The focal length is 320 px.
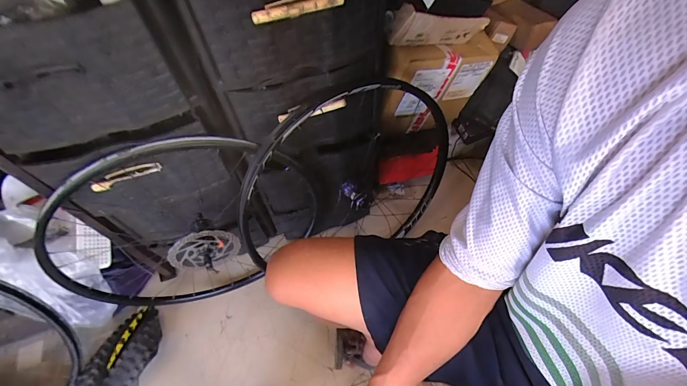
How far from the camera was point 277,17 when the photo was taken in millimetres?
481

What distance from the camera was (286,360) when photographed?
901mm

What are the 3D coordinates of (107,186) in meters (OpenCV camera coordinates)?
(-0.422, -0.012, 0.580)

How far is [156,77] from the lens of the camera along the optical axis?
49.5cm

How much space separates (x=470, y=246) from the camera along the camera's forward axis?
13.39 inches

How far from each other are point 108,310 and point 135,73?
703 millimetres

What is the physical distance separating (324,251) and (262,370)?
0.607m

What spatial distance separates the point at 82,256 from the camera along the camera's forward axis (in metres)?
0.773

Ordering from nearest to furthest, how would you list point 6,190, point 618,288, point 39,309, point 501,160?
1. point 618,288
2. point 501,160
3. point 39,309
4. point 6,190

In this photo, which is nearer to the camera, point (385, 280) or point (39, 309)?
point (385, 280)

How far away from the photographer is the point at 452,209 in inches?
44.34

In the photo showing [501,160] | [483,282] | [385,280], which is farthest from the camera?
[385,280]

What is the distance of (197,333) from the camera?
947 mm

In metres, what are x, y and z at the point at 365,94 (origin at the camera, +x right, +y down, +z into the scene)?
(0.046, -0.202, 0.668)

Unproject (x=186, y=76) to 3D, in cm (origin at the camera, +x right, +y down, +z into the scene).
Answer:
(-26.6, -19.6, 54.7)

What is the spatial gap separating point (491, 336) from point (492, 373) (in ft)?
0.170

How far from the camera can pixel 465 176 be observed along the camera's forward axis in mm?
1191

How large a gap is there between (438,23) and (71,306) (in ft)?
3.491

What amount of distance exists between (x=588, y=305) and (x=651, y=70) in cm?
19.2

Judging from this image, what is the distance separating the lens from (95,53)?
1.441 ft

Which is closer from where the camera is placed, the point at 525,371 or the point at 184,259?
the point at 525,371
